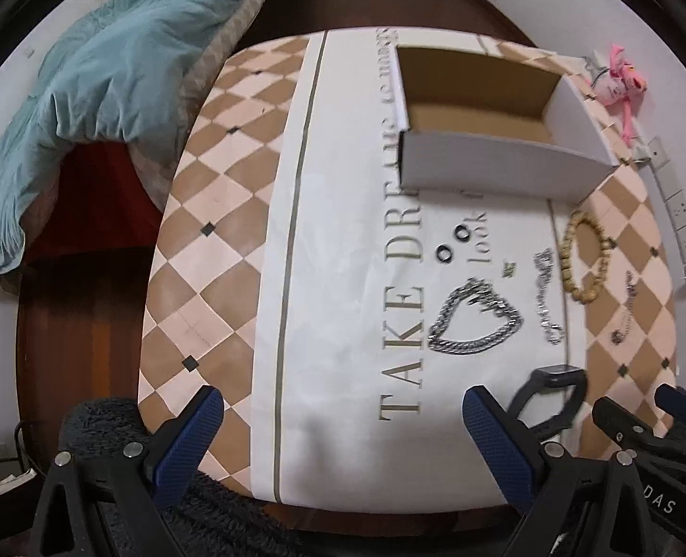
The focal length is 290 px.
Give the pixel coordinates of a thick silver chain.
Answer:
(474, 320)

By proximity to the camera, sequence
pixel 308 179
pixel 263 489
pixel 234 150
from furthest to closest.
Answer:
1. pixel 234 150
2. pixel 308 179
3. pixel 263 489

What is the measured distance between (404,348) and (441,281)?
56 mm

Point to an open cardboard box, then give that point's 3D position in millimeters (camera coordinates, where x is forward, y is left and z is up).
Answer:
(476, 118), at (239, -133, 164)

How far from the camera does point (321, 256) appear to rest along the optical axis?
8.69 inches

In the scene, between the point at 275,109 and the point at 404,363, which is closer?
the point at 404,363

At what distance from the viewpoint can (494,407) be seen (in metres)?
0.085

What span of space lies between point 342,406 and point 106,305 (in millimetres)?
1008

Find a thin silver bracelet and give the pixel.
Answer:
[543, 281]

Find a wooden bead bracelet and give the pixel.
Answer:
[583, 258]

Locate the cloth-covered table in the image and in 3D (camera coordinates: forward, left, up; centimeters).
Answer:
(339, 264), at (21.7, 0.3, 1.0)

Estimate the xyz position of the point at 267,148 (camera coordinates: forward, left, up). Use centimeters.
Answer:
(25.9, 7.3, 12.8)

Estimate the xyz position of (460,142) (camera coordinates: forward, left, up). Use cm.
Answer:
(16.5, -7.6, 9.0)

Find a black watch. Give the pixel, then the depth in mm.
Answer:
[551, 398], 168 mm

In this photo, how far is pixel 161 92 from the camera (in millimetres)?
266

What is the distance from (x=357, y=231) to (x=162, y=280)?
18.3cm

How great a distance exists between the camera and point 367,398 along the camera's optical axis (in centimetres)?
18.9

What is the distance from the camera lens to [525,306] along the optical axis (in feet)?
0.624

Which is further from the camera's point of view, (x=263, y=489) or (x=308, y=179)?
(x=308, y=179)

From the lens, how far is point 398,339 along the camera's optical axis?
197 millimetres

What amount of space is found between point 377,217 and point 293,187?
0.255 ft

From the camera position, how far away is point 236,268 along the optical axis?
0.747 feet

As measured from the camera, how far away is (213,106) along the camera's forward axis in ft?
0.973
